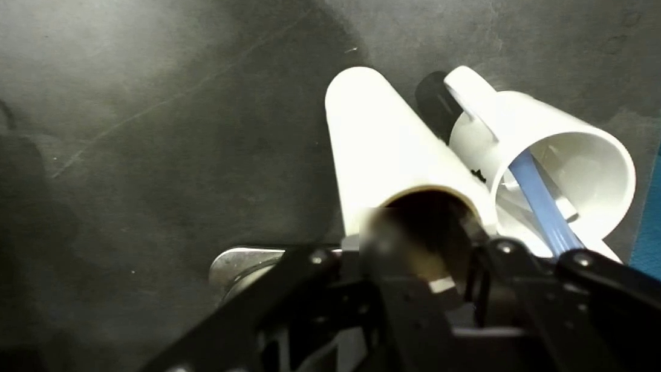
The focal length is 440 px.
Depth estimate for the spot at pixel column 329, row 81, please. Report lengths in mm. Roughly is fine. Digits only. 344
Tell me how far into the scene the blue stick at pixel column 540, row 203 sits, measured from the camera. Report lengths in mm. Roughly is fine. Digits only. 283
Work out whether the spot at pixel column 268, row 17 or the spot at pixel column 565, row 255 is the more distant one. spot at pixel column 268, row 17
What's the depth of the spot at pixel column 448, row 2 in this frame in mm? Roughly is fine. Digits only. 321
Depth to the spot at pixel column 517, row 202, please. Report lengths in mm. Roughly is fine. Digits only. 317
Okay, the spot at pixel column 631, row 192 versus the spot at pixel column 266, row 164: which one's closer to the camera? spot at pixel column 631, row 192
